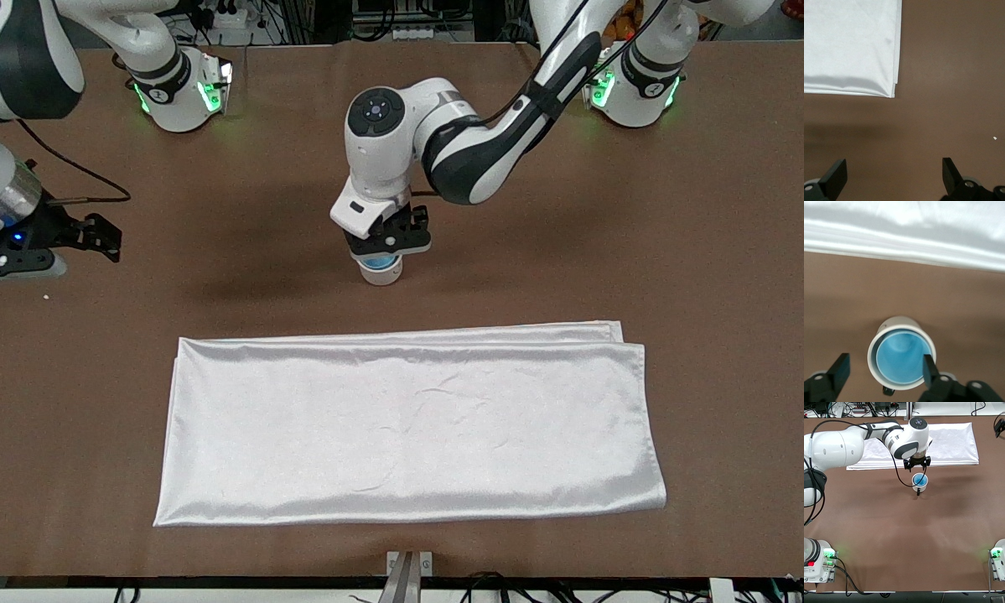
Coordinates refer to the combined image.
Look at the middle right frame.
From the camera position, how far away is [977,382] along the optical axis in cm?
10.5

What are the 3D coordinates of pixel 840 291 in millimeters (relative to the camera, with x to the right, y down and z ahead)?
(-114, -18, 284)

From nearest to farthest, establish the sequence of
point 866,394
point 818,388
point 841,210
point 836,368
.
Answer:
1. point 818,388
2. point 836,368
3. point 841,210
4. point 866,394

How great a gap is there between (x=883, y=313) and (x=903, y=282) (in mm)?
66

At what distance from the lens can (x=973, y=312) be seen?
29.9 cm

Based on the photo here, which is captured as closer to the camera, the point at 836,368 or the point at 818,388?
the point at 818,388

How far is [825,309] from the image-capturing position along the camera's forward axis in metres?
0.29

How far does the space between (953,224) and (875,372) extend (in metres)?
0.26

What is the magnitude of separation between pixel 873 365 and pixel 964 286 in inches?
7.96

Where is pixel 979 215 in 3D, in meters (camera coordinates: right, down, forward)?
(0.125, -0.145, 0.278)

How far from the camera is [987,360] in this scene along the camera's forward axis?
0.31 meters

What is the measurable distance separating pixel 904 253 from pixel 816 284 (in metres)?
0.17

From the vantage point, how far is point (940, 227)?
0.906 ft

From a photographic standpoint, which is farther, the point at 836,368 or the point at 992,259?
the point at 992,259

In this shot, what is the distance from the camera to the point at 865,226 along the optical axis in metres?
0.27

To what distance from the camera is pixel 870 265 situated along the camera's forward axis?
281 millimetres

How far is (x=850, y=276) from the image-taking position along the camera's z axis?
282 millimetres
